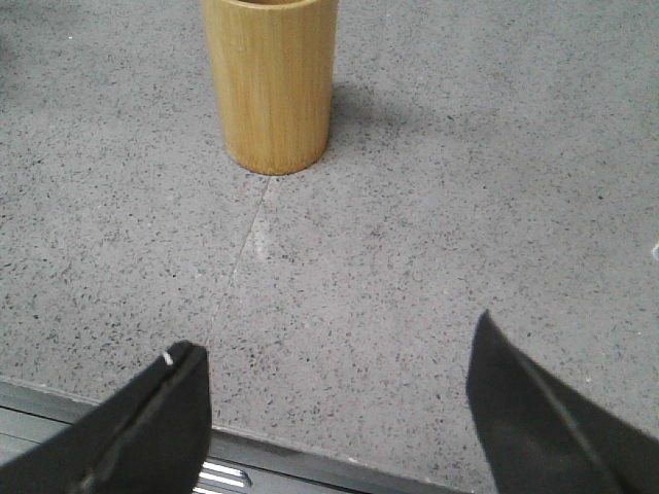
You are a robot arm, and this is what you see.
Operator: Figure out the distance from the fingertips to the tan bamboo holder at 271,46. (in cm) Roughly is fine. Answer in JSON.
Robot: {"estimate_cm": 22}
